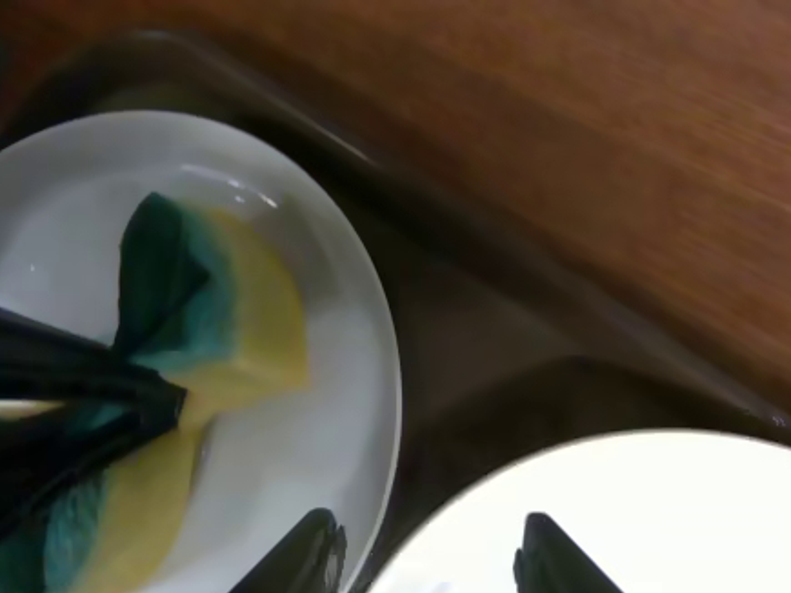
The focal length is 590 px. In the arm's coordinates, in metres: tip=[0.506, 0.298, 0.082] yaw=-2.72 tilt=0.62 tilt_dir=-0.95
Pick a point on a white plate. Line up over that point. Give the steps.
White plate: at (15, 239)
Spot straight below the gripper: (458, 498)
Offset right in the picture ≈ -0.164 m
Offset up in the picture ≈ 0.086 m
Picture right, in the arm's axes = (cos(yaw), sin(yaw)) = (cos(-2.72), sin(-2.72)) = (-0.912, -0.409)
Picture up, in the arm's axes = (-sin(yaw), cos(yaw)) = (0.409, -0.912)
Move = offset right × picture right + offset up × picture up = -0.164 × (-0.912, -0.409) + 0.086 × (0.409, -0.912) = (0.185, -0.011) m
Target = tip + move = (0.506, 0.298) + (0.185, -0.011) = (0.691, 0.287) m
Length of the move = √(0.185² + (-0.011)²) = 0.185 m
Lined up before moving (within 0.02 m)? 0.185 ≥ 0.02, so no
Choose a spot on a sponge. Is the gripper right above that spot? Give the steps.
Sponge: at (208, 297)
Spot straight below the gripper: (458, 498)
Offset right in the picture ≈ -0.068 m
Offset up in the picture ≈ 0.054 m
Picture right, in the arm's axes = (cos(yaw), sin(yaw)) = (cos(-2.72), sin(-2.72)) = (-0.912, -0.409)
Picture up, in the arm's axes = (-sin(yaw), cos(yaw)) = (0.409, -0.912)
Move = offset right × picture right + offset up × picture up = -0.068 × (-0.912, -0.409) + 0.054 × (0.409, -0.912) = (0.084, -0.021) m
Target = tip + move = (0.506, 0.298) + (0.084, -0.021) = (0.590, 0.277) m
Length of the move = √(0.084² + (-0.021)²) = 0.087 m
Lined up (within 0.02 m)? 0.087 ≥ 0.02, so no
